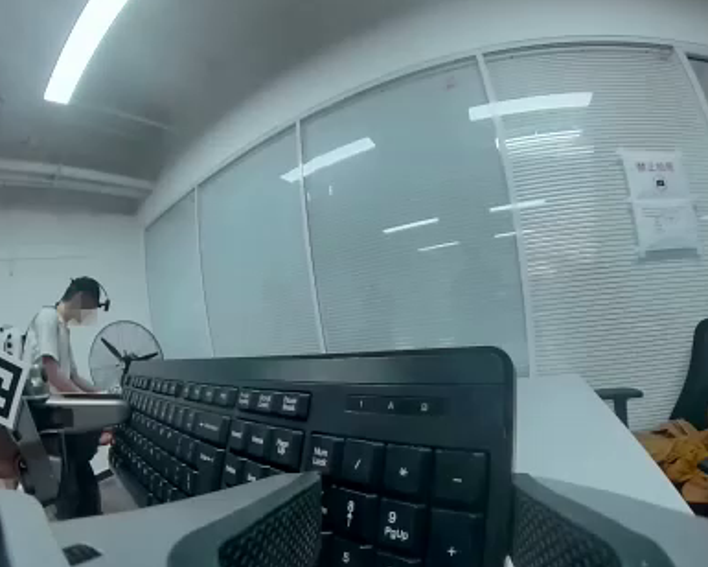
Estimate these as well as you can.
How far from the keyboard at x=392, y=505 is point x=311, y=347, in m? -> 1.499
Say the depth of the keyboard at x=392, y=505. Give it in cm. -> 7.9
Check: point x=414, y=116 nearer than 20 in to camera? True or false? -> False
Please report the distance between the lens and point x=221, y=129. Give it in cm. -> 193.7
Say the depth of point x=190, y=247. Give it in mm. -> 2117
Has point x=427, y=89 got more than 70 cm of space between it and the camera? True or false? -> True
